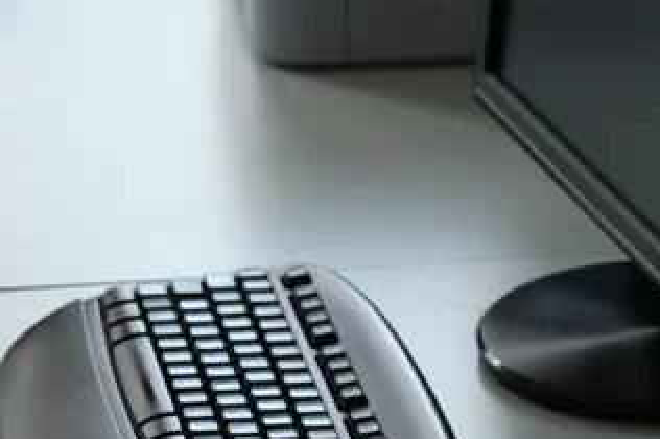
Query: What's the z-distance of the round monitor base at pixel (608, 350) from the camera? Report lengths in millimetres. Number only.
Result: 2142
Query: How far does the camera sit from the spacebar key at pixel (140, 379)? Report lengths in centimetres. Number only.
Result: 205.3
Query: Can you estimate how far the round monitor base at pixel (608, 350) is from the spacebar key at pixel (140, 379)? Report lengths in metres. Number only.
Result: 0.333
